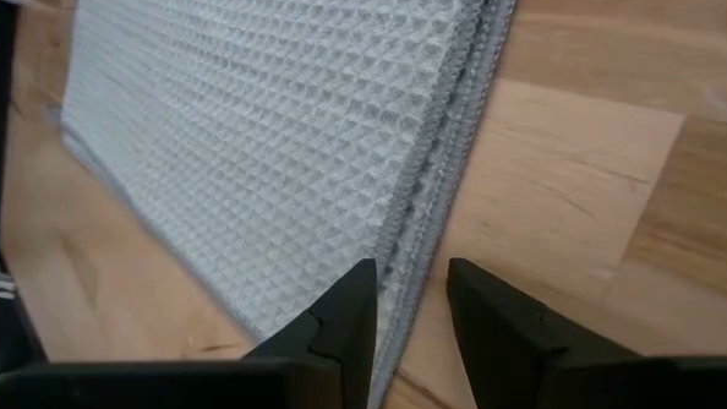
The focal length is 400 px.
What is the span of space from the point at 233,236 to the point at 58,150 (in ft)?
0.955

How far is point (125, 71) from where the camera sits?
0.255 metres

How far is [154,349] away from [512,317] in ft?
0.727

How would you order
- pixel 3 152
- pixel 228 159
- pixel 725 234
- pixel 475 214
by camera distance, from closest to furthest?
1. pixel 725 234
2. pixel 475 214
3. pixel 228 159
4. pixel 3 152

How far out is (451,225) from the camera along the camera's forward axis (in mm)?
111

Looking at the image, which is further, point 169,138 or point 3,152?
point 3,152

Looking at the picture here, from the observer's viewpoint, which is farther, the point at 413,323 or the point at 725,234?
the point at 413,323

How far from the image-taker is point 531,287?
3.81 inches

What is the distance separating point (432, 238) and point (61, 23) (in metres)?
0.411

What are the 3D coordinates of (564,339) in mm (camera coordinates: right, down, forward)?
(32, 21, 61)

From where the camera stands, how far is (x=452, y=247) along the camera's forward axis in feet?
0.363

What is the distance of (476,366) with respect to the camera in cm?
8.4

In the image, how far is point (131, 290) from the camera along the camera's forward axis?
24.6 cm

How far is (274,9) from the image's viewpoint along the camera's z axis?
15.8cm

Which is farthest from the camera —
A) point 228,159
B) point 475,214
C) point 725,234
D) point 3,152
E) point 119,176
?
point 3,152

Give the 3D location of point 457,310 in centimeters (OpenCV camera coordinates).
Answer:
(2.3, 2.6, 9.5)

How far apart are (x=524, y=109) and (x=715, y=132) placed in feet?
0.126

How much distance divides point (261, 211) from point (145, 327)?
0.437 ft

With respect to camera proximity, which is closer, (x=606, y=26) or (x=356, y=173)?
(x=606, y=26)

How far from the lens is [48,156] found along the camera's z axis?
1.248 ft

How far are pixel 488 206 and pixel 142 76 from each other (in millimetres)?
225

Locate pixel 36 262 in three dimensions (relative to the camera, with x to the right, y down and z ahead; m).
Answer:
(-0.326, 0.058, 0.403)

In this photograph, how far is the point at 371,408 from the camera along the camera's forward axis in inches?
4.88
